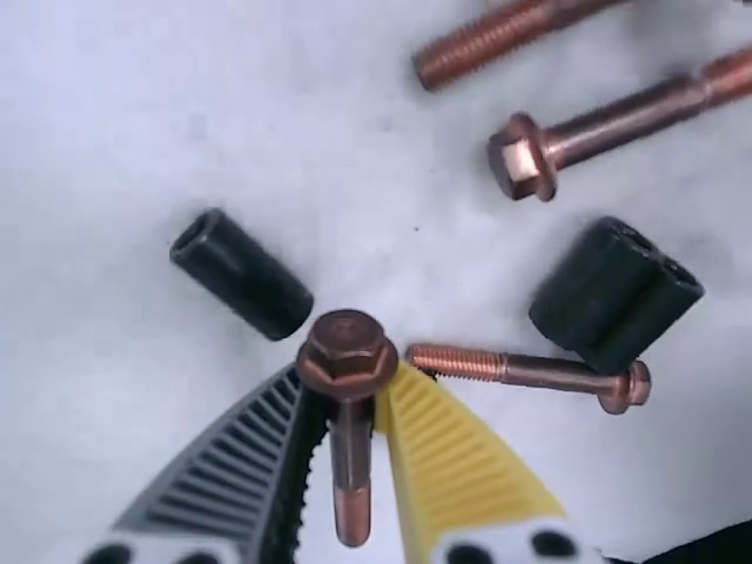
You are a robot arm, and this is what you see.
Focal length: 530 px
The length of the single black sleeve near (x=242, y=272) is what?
It measures roughly 3.6 cm.

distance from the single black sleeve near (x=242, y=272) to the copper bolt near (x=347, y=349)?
Approximately 3.5 cm.

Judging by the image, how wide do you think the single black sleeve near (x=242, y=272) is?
About 1.6 cm.

